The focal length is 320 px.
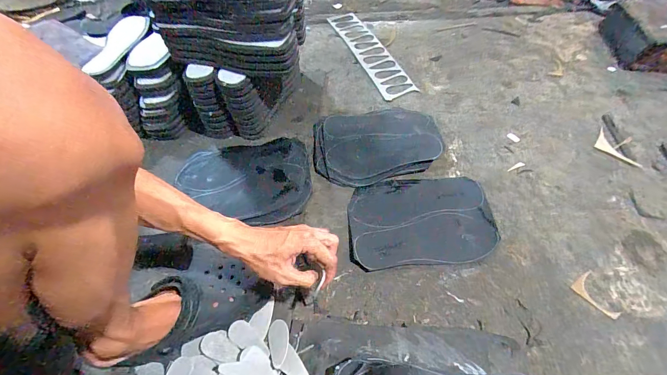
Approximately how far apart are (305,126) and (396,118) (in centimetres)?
20.7

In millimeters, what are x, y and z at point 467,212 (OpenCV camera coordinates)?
(253, 48, 612)

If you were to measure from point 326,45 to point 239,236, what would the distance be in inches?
27.84

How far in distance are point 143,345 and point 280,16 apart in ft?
1.831

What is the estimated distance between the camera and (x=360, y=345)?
1.550 ft

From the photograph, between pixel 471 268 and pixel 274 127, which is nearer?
pixel 471 268

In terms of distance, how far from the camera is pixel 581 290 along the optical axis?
1.703 ft

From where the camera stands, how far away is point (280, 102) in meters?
0.684

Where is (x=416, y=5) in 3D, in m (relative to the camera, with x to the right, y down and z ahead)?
(0.292, -0.645, 1.143)

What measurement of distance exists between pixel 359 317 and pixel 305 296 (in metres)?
0.093

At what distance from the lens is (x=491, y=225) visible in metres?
0.597

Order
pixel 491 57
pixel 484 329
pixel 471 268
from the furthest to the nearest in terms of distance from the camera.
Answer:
pixel 491 57
pixel 471 268
pixel 484 329

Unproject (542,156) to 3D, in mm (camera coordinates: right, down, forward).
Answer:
(435, -65, 674)

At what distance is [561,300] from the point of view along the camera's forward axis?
0.516 m

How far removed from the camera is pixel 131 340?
1.313ft

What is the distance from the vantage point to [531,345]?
0.477 meters

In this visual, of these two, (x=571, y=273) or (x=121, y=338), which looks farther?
(x=571, y=273)

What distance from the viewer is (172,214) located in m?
0.397

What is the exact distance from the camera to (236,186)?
2.088 ft

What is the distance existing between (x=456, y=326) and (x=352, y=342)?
16.3 cm

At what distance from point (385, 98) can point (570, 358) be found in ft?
2.036

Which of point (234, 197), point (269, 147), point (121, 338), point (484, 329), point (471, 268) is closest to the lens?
point (121, 338)

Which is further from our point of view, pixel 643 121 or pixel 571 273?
pixel 643 121
